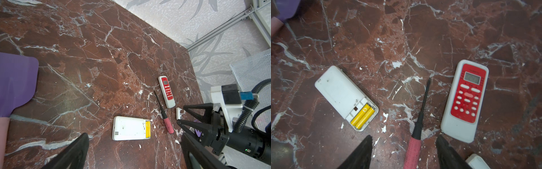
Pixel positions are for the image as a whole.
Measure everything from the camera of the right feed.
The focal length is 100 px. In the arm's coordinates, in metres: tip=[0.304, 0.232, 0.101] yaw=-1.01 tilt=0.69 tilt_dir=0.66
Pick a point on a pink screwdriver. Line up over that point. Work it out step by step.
Pink screwdriver: pixel (413, 150)
Going straight down, the gripper lands at: (405, 124)
Offset right in the image ≈ 0.013 m
Offset up in the image ≈ -0.035 m
Image right, in the arm's axes = (cos(yaw), sin(yaw)) = (cos(-1.01), sin(-1.01)) = (0.532, -0.847)
Image up, in the arm's axes = (-sin(yaw), cos(yaw)) = (0.847, 0.532)
Move = offset right * image right + offset up * image up = 0.013 * (0.532, -0.847) + (-0.035) * (0.847, 0.532) = (-0.023, -0.030) m
Goal = tip + move = (0.304, 0.232) + (-0.023, -0.030) = (0.281, 0.202) m
Distance to move = sqrt((-0.023)^2 + (-0.030)^2) = 0.038 m
Lined up before moving (within 0.02 m)? 0.038 >= 0.02, so no
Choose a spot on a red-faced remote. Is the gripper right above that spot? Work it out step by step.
Red-faced remote: pixel (464, 100)
Going straight down, the gripper lands at: (405, 124)
Offset right in the image ≈ 0.104 m
Offset up in the image ≈ 0.039 m
Image right, in the arm's axes = (cos(yaw), sin(yaw)) = (cos(-1.01), sin(-1.01)) = (0.532, -0.847)
Image up, in the arm's axes = (-sin(yaw), cos(yaw)) = (0.847, 0.532)
Move = offset right * image right + offset up * image up = 0.104 * (0.532, -0.847) + 0.039 * (0.847, 0.532) = (0.088, -0.067) m
Goal = tip + move = (0.304, 0.232) + (0.088, -0.067) = (0.392, 0.165) m
Distance to move = sqrt(0.088^2 + (-0.067)^2) = 0.111 m
Lined up (within 0.02 m)? 0.111 >= 0.02, so no
